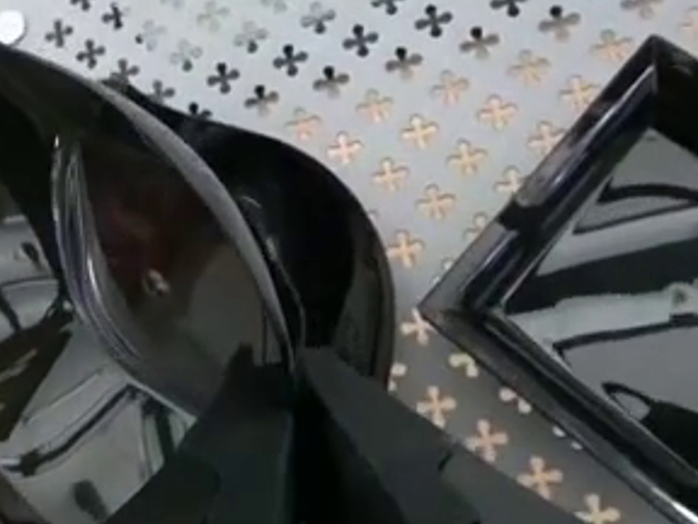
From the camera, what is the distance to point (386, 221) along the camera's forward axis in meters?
0.17

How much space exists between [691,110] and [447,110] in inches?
1.78

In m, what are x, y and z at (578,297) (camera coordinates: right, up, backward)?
(0.041, -0.006, -0.154)

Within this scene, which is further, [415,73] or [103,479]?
[415,73]

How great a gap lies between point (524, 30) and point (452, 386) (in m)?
0.07

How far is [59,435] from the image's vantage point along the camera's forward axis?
0.12 m

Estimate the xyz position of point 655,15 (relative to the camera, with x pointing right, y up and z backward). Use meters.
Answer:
(0.060, 0.049, -0.168)

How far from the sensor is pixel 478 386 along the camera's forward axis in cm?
16.1

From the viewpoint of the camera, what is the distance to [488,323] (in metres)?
0.15

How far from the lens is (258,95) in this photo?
178mm

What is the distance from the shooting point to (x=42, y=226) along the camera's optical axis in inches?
4.42

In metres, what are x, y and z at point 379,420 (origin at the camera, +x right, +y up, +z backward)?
(0.003, -0.016, -0.084)

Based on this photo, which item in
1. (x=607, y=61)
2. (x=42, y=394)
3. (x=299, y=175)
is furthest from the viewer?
(x=607, y=61)

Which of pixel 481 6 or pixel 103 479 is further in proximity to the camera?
pixel 481 6

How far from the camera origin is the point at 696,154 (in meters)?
0.15

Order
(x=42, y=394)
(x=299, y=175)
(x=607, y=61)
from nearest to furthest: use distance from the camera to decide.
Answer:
(x=42, y=394), (x=299, y=175), (x=607, y=61)

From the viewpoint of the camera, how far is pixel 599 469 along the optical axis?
6.10 inches

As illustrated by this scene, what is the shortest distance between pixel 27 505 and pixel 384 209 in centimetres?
9.1

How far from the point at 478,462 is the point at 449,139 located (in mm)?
104

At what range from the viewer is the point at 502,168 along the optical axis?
6.58 inches

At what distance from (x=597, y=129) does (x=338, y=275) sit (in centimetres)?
5.4

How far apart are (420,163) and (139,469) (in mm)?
87
